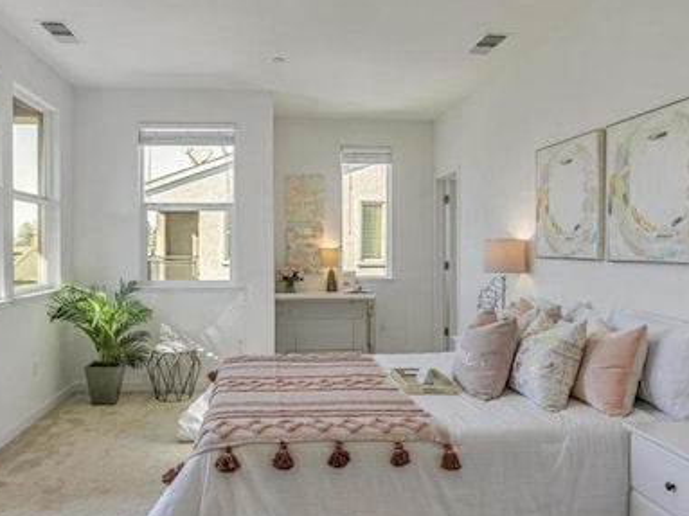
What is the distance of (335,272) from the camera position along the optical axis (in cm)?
631

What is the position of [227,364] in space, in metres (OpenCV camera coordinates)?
(-0.69, 0.62, 3.40)

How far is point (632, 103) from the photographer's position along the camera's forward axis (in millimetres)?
3070

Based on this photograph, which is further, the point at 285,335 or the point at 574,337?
the point at 285,335

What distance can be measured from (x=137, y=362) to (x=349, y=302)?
2360 millimetres

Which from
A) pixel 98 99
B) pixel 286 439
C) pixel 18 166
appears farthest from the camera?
pixel 98 99

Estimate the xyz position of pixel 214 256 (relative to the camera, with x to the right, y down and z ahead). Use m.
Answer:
(-1.21, -0.02, 5.36)

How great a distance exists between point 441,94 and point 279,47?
6.25 feet

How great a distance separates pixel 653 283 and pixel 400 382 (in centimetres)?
132

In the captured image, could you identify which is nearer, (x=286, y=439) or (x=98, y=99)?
(x=286, y=439)

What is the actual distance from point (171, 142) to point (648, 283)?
401 cm

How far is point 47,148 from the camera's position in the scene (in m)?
4.78

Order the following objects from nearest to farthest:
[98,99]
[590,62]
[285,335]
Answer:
[590,62] → [98,99] → [285,335]

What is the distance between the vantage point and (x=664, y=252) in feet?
9.15

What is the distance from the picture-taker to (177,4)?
3.33m

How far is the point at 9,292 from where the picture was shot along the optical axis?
12.7 feet

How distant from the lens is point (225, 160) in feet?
17.5

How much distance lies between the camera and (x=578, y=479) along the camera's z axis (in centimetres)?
236

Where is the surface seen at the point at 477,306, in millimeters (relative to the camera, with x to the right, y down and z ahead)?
(1143, 421, 5114)

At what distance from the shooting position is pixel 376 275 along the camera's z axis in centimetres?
663

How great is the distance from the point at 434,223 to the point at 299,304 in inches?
69.5

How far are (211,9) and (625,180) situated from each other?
2.49 metres

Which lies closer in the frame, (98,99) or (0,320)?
(0,320)
